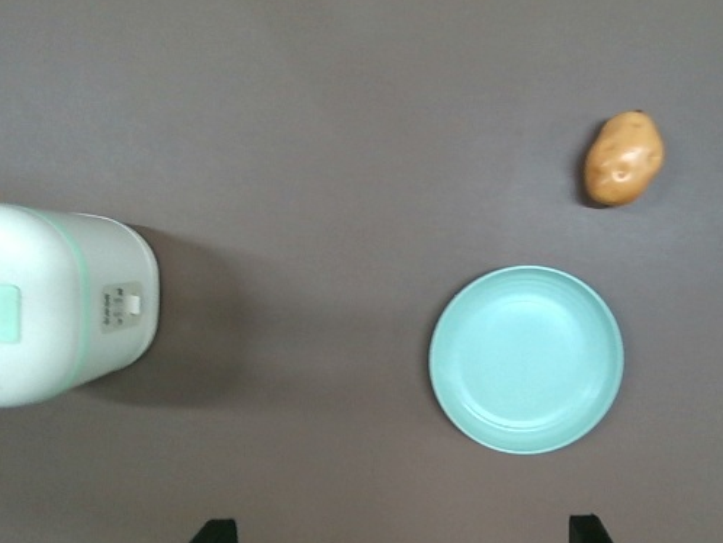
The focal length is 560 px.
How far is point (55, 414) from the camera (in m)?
0.61
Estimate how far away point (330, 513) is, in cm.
62.5
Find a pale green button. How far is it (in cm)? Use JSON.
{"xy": [0, 296], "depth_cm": 41.7}
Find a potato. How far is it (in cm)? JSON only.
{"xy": [627, 151], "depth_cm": 52.3}
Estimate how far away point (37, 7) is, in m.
0.56
